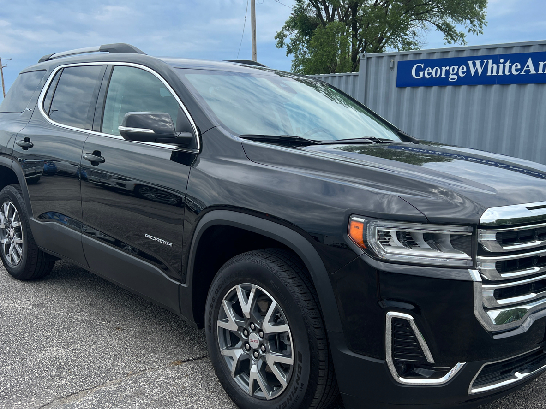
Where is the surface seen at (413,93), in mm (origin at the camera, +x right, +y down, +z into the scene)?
(2751, -2177, 10338)

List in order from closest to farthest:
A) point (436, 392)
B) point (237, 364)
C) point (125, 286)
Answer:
1. point (436, 392)
2. point (237, 364)
3. point (125, 286)

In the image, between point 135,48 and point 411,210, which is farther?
point 135,48

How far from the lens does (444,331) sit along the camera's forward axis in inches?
77.8

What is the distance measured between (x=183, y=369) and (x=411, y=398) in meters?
1.47

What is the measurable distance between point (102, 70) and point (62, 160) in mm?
684

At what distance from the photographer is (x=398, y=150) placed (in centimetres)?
295

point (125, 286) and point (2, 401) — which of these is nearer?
point (2, 401)

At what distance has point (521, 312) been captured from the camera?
82.4 inches

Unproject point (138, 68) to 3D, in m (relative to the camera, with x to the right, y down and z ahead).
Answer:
(-0.85, -0.86, 3.43)

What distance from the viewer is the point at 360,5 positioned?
3166cm

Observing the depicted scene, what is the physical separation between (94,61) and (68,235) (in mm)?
1260

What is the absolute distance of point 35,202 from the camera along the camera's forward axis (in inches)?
163

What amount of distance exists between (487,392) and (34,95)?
4054 mm

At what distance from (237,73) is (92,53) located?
126 cm

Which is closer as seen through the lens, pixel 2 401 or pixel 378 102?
pixel 2 401

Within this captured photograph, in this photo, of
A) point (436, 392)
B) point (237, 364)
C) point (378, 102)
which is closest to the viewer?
point (436, 392)

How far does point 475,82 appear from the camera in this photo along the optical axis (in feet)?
30.5

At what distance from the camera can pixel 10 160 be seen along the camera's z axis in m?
4.46

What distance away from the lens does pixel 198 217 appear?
2714mm

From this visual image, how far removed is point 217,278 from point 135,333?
123 centimetres

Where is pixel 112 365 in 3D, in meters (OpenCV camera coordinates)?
(-0.92, 0.93, 3.11)

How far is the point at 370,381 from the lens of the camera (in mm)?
2089
